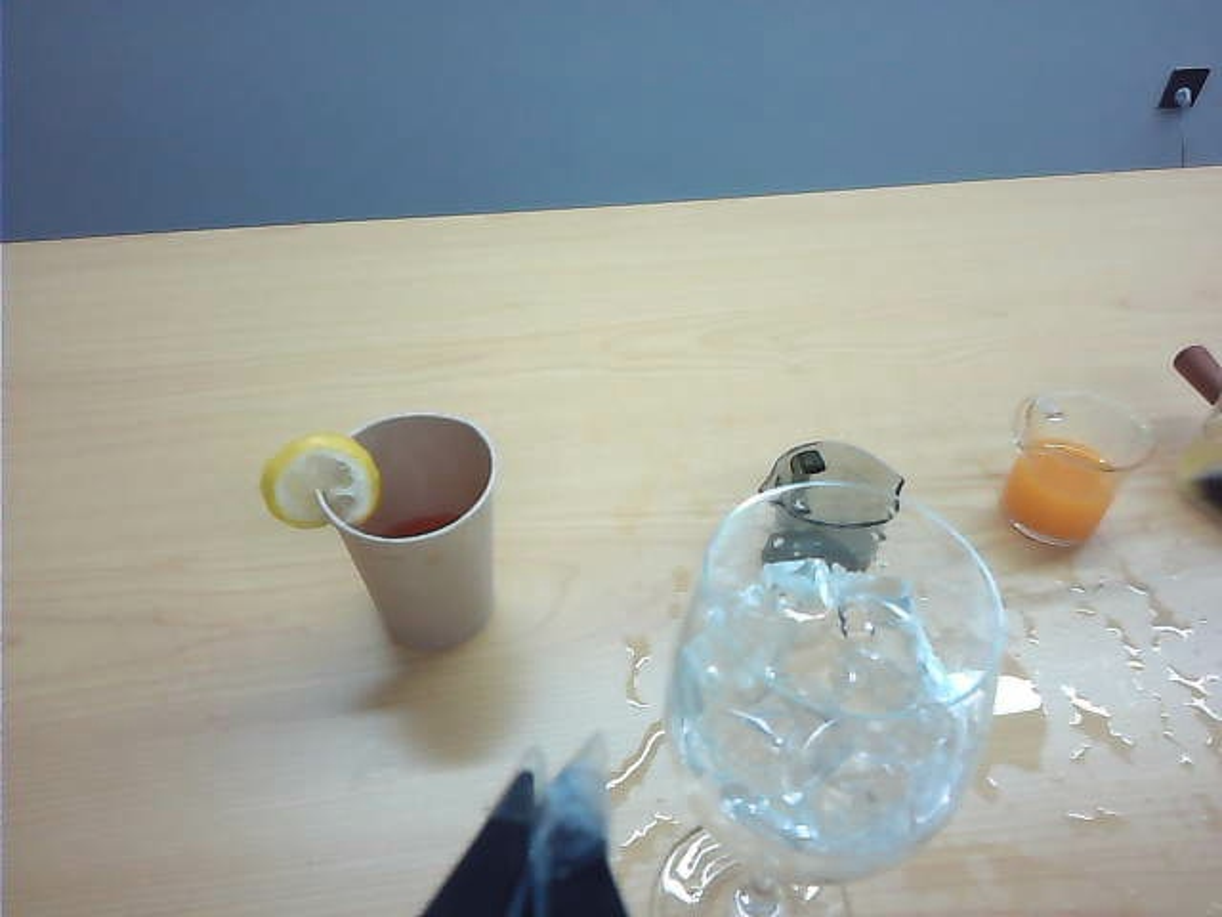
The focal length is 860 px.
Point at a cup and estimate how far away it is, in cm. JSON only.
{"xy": [422, 553], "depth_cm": 34.3}
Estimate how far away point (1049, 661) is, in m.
0.408
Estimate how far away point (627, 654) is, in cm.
40.7
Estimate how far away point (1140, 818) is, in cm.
35.5
